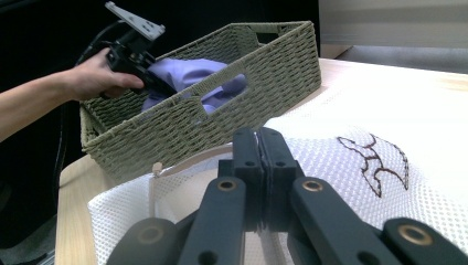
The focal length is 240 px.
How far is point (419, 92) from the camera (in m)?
0.334
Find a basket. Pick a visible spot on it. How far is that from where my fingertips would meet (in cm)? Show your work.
Where the fingertips would meet: pixel (252, 146), depth ≈ 11.2 cm
Basket: pixel (259, 83), depth ≈ 36.8 cm
Ahead = object depth − fingertip depth = 36.8 − 11.2 = 25.6 cm
Right of the fingertips ≈ 3.2 cm
Down from the fingertips ≈ -8.1 cm
Distance = √(ahead² + right² + down²) = √(25.6² + 3.2² + (-8.1)²) = 27.0 cm
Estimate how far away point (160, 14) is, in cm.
96.5
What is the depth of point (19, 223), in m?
1.068
